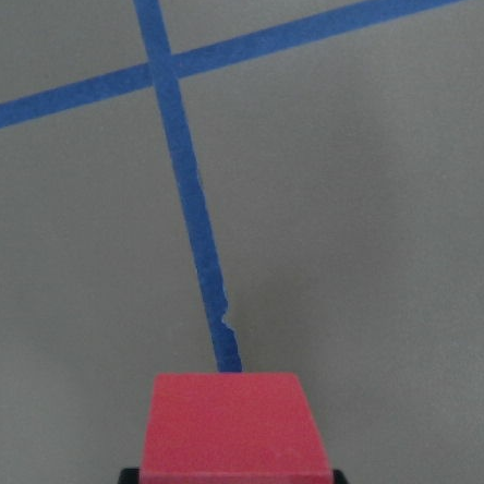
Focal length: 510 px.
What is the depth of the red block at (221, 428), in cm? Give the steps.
Physical span ≈ 4.6 cm
Opposite edges: (147, 428), (316, 428)
Apparent span = 316 - 147 = 169 px
Distance = focal length · physical span / apparent span = 510 · 4.6 / 169 = 13.9 cm
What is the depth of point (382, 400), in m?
0.20
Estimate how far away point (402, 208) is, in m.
0.20
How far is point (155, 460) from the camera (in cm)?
12.6
